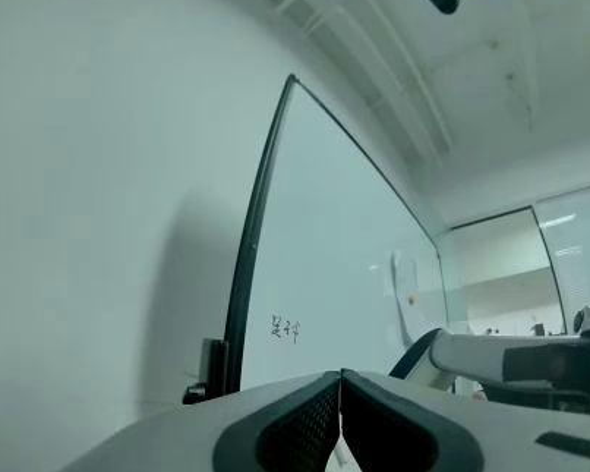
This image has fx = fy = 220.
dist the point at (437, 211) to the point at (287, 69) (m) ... 2.06
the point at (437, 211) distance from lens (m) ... 2.20
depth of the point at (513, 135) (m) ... 1.76
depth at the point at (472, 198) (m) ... 1.96
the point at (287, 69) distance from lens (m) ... 1.23
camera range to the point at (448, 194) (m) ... 2.19
